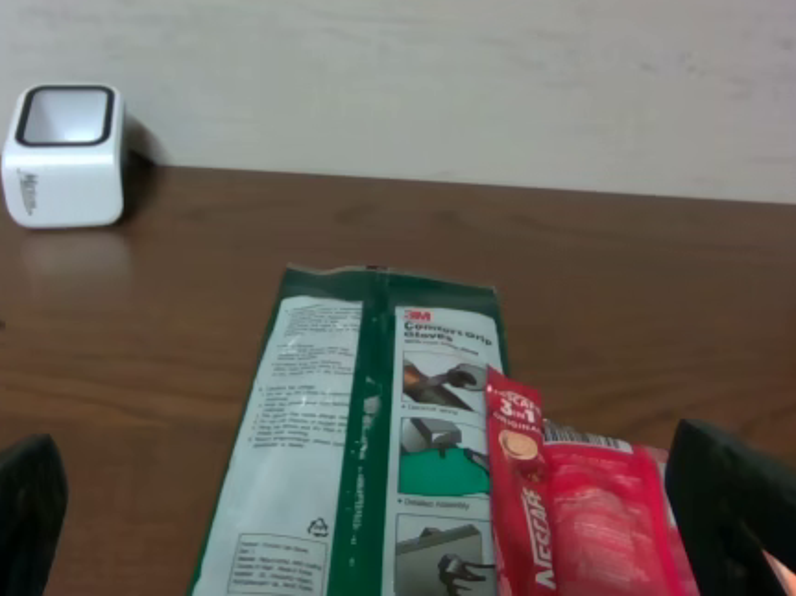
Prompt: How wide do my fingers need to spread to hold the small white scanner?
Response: Approx. 90mm.

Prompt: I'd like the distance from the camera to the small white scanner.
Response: Approx. 456mm.

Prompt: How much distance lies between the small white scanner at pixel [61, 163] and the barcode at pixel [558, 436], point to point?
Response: Approx. 397mm.

